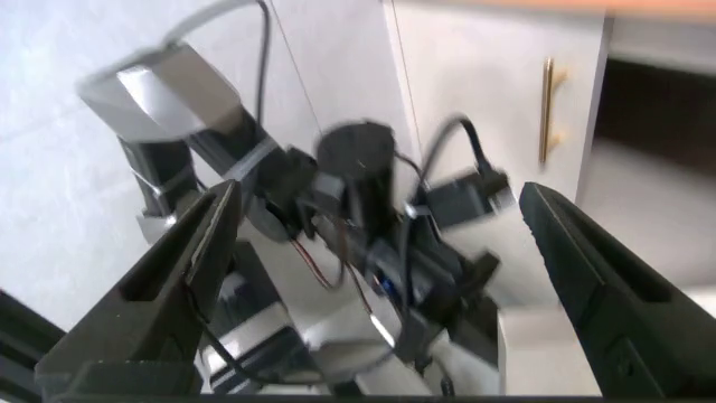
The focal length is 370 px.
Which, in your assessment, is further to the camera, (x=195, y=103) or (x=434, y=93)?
(x=434, y=93)

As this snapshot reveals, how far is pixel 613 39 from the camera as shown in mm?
377

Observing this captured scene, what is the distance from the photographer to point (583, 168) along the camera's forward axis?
504 millimetres

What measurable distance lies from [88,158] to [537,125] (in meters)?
0.710

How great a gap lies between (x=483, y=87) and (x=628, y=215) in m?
0.290

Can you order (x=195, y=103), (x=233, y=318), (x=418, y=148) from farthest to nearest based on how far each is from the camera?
1. (x=418, y=148)
2. (x=233, y=318)
3. (x=195, y=103)

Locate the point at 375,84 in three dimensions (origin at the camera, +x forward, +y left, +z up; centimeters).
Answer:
(77.5, -4.0, 24.6)

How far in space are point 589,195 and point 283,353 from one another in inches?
19.56

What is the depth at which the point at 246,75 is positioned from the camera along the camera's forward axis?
65.8cm

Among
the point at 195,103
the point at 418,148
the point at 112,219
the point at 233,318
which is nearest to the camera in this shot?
the point at 195,103

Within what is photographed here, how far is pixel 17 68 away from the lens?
20.34 inches

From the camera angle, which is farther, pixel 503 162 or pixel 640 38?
pixel 503 162

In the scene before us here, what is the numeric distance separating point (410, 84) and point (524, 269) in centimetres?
46.6

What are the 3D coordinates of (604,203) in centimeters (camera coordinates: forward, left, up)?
(55.2, -37.8, -0.4)

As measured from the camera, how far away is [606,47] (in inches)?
15.20

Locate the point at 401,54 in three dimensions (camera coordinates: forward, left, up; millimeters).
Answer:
(728, -89, 292)

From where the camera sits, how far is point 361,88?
0.769m

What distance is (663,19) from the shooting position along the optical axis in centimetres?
32.4

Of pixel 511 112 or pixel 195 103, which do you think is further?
pixel 511 112

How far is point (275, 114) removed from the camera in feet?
2.370

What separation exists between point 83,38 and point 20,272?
43.9cm

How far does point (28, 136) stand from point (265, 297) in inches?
17.63

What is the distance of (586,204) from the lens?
0.558 metres
